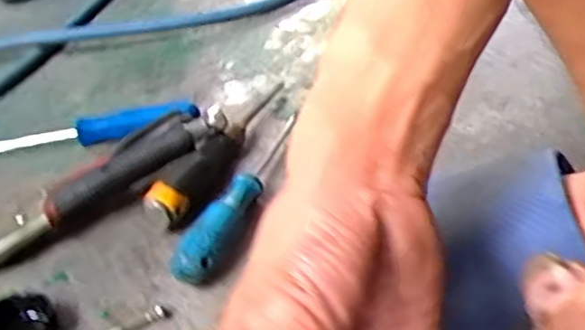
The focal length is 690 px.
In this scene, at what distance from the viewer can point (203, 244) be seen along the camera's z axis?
43.2 cm

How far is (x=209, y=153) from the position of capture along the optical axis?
52.1cm

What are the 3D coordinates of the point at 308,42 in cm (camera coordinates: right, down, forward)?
(1.6, -12.5, 70.9)

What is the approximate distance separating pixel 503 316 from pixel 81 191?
0.297 metres

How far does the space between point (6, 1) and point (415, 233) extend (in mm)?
755

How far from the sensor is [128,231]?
485 mm

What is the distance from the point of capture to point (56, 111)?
2.205 feet

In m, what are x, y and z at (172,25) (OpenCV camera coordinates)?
(-0.130, -0.152, 0.763)

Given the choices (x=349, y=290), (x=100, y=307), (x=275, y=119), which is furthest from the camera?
(x=275, y=119)

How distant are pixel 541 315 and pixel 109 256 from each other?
0.361 metres

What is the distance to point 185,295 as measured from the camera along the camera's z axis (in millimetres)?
431

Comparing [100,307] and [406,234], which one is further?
[100,307]

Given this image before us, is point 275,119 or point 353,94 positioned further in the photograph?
point 275,119

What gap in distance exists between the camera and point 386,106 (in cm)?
28.6

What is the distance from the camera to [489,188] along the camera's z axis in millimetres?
369

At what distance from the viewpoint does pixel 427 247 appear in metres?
0.261

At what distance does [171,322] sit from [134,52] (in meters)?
0.401

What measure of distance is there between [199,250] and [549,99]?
0.317 meters

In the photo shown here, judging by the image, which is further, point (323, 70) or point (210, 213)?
point (210, 213)

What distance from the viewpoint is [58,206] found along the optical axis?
1.561 feet

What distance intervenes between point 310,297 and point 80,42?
1.919 feet

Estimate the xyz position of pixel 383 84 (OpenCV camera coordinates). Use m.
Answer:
(0.038, -0.034, 0.291)

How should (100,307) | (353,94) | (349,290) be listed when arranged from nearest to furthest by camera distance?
(349,290) < (353,94) < (100,307)
